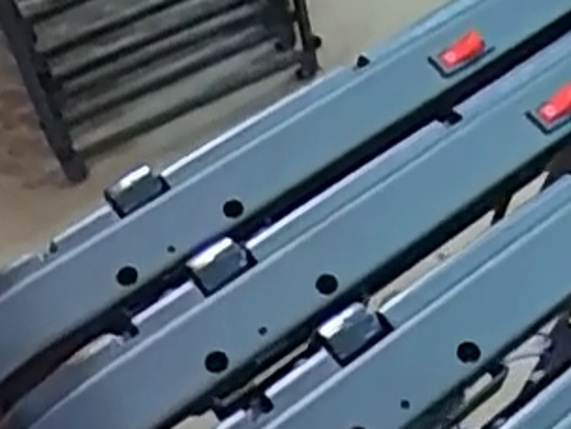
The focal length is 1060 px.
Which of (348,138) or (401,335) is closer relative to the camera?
(401,335)

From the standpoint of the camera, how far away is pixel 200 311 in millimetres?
402

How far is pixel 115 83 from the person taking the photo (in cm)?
205.5

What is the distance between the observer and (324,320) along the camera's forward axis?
394mm

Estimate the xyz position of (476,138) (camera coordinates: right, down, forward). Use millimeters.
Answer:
(81, -32, 444)

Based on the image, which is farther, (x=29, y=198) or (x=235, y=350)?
(x=29, y=198)

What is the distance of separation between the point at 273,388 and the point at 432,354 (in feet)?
0.188

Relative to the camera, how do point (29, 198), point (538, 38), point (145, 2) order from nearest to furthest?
point (538, 38), point (29, 198), point (145, 2)

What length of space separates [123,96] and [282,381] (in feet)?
5.547

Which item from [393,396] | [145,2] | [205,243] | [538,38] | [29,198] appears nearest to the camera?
[393,396]

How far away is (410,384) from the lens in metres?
0.373

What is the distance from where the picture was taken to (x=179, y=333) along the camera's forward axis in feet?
1.307

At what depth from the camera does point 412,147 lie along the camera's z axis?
0.443 m

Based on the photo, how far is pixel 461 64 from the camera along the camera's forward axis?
0.475 meters

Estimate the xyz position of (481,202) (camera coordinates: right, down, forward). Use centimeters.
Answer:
(7.9, -0.5, 42.5)

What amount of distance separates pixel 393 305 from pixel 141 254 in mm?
105

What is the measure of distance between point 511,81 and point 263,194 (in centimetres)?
12.0

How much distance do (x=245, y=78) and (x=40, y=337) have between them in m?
1.548

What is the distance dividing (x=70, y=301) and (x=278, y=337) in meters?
0.089

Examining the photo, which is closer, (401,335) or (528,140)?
(401,335)

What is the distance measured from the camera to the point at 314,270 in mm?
410

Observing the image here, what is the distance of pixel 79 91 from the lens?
2.039 metres

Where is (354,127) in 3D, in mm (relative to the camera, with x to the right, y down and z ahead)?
(30, -38, 461)
